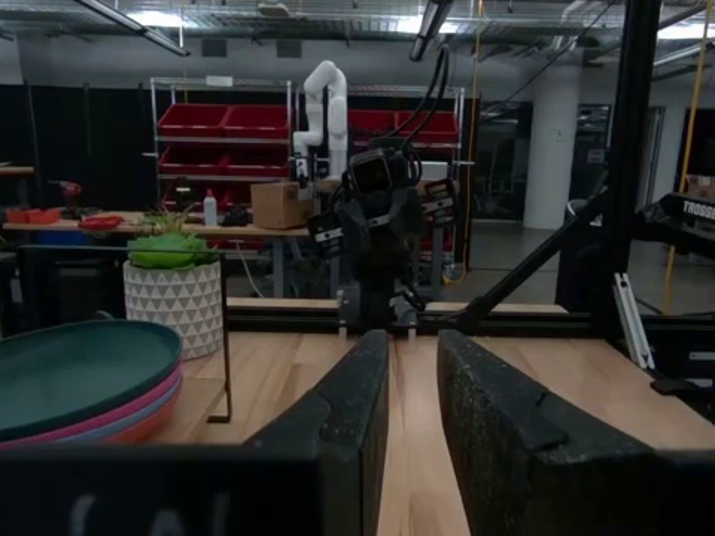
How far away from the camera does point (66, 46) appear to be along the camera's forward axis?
503.6cm

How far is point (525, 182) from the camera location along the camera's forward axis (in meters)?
5.035

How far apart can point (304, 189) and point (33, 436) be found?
2483 mm

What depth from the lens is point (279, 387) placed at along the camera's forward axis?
1.922 ft

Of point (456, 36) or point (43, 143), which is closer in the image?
point (43, 143)

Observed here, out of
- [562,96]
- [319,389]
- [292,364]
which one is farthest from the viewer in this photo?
[562,96]

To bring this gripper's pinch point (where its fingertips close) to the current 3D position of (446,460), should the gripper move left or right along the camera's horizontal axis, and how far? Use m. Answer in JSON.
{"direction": "right", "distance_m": 0.068}

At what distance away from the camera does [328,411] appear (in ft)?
0.222

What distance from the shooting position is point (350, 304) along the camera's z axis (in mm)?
781

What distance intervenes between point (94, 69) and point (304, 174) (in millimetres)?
3613

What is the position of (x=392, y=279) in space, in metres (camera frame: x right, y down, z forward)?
(0.056, 0.018, 0.762)

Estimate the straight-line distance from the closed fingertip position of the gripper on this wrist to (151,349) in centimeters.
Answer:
40.0

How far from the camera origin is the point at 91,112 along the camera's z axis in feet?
13.629

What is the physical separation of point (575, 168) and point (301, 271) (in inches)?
134.02

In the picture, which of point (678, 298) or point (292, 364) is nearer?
point (292, 364)

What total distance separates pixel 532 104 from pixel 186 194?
3.568 m

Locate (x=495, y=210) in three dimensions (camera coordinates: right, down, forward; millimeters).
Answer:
(1464, -608, 5069)

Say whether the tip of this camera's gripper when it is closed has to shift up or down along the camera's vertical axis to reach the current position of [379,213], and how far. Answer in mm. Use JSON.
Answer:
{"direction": "up", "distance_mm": 88}

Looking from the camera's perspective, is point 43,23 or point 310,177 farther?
point 43,23

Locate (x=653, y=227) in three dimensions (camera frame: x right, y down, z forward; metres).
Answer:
(0.477, -0.066, 0.755)

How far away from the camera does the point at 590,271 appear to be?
790 millimetres

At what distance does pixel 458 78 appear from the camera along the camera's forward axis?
496.7 cm

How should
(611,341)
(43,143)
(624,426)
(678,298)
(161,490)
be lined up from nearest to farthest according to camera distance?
(161,490)
(624,426)
(611,341)
(678,298)
(43,143)

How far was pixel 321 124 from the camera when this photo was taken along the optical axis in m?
2.780

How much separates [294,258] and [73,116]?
254.2cm

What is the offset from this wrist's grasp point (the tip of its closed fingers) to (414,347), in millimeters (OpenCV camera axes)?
(72, 99, 612)

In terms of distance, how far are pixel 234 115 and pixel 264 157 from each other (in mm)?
446
